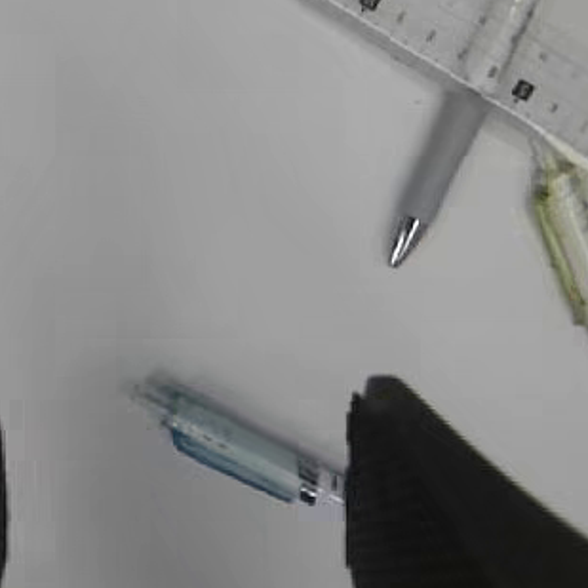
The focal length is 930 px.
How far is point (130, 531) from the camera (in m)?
0.289
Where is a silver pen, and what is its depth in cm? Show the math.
Location: (204, 429)
Edges: (222, 473), (249, 425)
Apparent span = sqrt((249 - 222)^2 + (473 - 425)^2) = 55 px
Actual span: about 1.6 cm
Depth = focal length * actual span / apparent span = 930 * 1.6 / 55 = 27.1 cm
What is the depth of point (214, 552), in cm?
29.1
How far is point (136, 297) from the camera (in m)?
0.278
